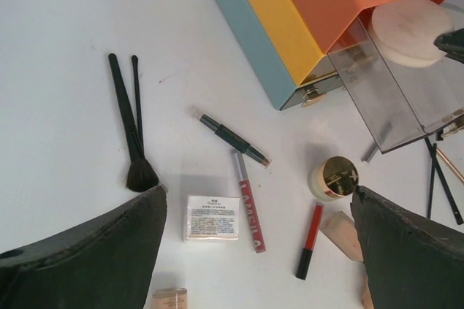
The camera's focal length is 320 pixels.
The horizontal offset in the image from the tool tip to the black brush @ (142, 179) is 139 mm left.
Only counting the approach direction, the black brush @ (142, 179) is forward of the fingertip plane by 133 mm.
